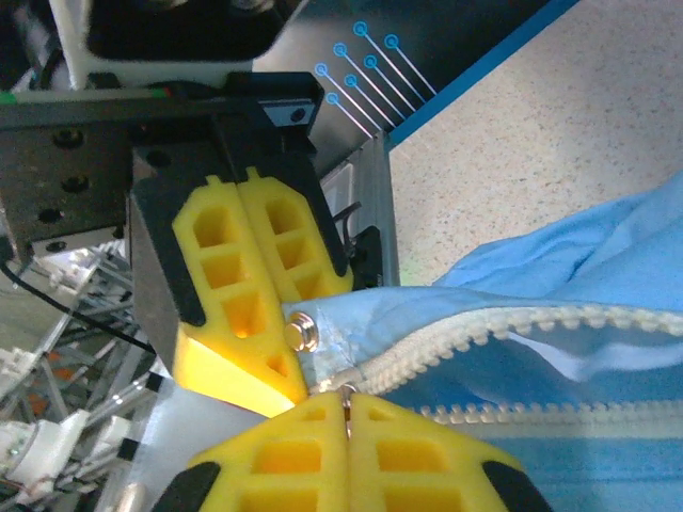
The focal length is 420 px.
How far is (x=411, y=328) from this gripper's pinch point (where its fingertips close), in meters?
0.024

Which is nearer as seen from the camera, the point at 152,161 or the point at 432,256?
the point at 152,161

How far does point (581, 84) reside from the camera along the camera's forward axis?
36.2 centimetres

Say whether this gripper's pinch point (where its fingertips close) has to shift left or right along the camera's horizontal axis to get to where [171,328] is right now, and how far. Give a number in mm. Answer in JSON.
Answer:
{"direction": "left", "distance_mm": 43}

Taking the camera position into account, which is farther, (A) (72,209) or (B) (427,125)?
(B) (427,125)

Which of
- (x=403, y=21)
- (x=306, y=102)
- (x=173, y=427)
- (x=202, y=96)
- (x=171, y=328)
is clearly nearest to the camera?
(x=171, y=328)

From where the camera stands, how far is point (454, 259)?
0.360m

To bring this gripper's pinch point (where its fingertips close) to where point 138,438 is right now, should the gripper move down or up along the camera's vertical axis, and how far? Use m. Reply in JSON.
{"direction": "down", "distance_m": 0.253}

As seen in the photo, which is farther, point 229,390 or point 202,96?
point 202,96

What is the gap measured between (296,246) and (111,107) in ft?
0.192

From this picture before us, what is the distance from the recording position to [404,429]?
0.073 m

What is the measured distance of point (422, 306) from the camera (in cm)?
9.6

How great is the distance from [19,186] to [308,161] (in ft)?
0.243

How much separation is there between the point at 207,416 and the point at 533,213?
45.3cm

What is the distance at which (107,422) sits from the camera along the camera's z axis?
0.787 m

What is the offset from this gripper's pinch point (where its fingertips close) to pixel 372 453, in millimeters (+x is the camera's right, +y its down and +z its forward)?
(3, -4, -27)

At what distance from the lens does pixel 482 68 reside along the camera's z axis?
521 millimetres

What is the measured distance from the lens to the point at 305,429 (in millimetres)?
73

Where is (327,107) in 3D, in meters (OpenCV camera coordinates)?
(-0.023, -0.221, 0.603)

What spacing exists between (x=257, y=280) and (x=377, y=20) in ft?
1.702

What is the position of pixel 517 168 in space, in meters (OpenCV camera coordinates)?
(0.152, -0.081, 0.364)

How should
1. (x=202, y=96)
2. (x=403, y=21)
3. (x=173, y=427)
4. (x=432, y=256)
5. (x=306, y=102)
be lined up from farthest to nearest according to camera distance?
(x=173, y=427), (x=403, y=21), (x=432, y=256), (x=306, y=102), (x=202, y=96)

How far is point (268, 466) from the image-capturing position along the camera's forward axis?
0.233 ft

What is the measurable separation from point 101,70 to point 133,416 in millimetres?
764

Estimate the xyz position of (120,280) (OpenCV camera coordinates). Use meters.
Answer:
(-2.030, 0.180, 3.780)

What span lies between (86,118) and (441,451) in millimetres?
105

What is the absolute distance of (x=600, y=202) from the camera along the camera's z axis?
285 mm
